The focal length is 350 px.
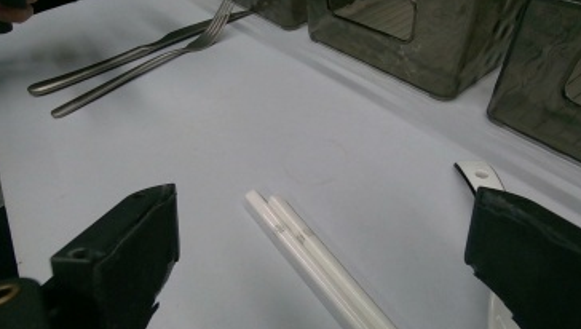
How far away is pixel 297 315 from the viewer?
0.488 ft

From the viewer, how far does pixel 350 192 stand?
19.2cm

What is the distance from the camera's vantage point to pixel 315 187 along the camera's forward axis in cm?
19.8

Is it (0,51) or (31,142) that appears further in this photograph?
(0,51)

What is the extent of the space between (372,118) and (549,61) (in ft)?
0.32

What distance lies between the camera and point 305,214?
0.610ft

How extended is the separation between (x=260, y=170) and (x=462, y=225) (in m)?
0.11

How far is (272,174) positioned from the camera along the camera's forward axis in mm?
209

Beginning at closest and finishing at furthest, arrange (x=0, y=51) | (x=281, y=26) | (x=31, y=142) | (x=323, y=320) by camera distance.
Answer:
(x=323, y=320) < (x=31, y=142) < (x=281, y=26) < (x=0, y=51)

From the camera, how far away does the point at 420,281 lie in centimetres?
15.3

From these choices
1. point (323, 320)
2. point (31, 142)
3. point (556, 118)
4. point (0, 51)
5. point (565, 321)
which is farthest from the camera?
point (0, 51)

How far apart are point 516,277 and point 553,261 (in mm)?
11

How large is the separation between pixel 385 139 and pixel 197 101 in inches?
5.86

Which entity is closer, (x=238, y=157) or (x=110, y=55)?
(x=238, y=157)

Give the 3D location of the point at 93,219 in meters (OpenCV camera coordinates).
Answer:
(-0.117, 0.033, 0.202)

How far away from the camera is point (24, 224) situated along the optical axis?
0.21 metres

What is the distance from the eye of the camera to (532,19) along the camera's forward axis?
0.17 m

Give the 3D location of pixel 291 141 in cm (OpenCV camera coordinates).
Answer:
(0.0, -1.5, 22.8)

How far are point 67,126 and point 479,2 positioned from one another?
0.30m

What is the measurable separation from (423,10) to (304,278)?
173 mm

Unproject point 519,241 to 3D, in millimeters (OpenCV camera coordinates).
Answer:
(50, 17, 75)

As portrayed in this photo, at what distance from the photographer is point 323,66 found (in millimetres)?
288

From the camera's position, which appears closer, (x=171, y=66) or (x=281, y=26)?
(x=171, y=66)
